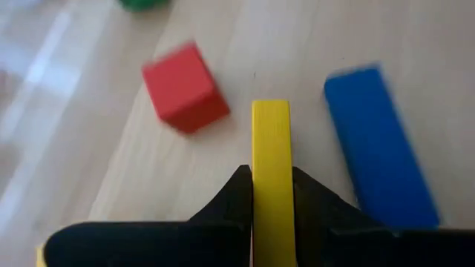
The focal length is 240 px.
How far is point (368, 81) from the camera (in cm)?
10.8
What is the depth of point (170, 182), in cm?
12.8
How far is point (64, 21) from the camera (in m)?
0.178
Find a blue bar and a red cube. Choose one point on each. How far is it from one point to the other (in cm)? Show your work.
Blue bar: pixel (378, 148), depth ≈ 9.9 cm
Red cube: pixel (184, 87), depth ≈ 10.7 cm
Gap in the image plane ≈ 8.7 cm
Depth gap = 10.7 − 9.9 = 0.8 cm
Distance = √(gap in the image plane² + depth gap²) = √(8.7² + 0.8²) = 8.7 cm
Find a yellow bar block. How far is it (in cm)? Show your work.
Location: (271, 141)
Opposite edges: (252, 183), (292, 183)
Apparent size = 292 − 252 = 40 px
Real size ≈ 1.4 cm
Depth = focal length × real size ÷ apparent size = 240 × 1.4 ÷ 40 = 8.4 cm
